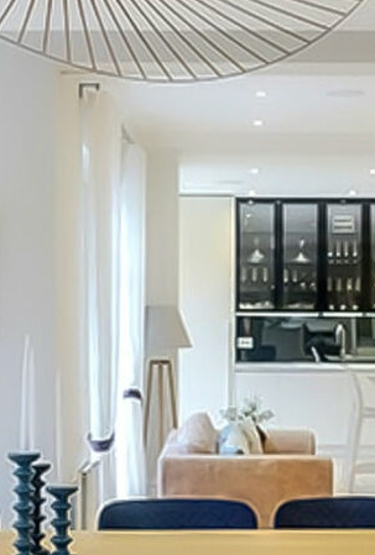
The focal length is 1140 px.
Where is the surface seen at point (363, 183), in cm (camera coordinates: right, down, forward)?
(165, -88, 1068)

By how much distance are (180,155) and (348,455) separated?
3.09 m

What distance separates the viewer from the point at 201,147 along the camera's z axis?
826 centimetres

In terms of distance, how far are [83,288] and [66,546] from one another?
8.35 ft

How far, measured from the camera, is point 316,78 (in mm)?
5828

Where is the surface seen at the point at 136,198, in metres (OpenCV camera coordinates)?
(-0.33, -0.51, 7.50)

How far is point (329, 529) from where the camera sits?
364 cm

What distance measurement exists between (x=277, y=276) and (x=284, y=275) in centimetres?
7

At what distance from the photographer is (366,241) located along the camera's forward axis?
11.7m

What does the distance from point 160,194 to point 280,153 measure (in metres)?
0.93

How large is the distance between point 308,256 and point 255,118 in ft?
15.3

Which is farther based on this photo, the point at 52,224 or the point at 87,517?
the point at 87,517

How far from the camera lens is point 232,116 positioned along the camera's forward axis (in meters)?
7.11

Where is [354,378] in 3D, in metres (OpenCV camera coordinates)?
(1.39, 0.85, 9.42)

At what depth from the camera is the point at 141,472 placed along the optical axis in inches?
292

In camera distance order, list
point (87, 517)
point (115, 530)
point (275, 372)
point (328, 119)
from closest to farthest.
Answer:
point (115, 530)
point (87, 517)
point (328, 119)
point (275, 372)

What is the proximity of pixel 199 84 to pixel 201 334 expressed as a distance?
556 centimetres

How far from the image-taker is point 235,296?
1146 centimetres

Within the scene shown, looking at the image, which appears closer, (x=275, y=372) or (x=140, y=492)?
(x=140, y=492)

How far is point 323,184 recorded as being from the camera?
10799mm

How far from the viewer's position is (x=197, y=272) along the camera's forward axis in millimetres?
11377

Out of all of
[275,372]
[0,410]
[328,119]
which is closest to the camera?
[0,410]
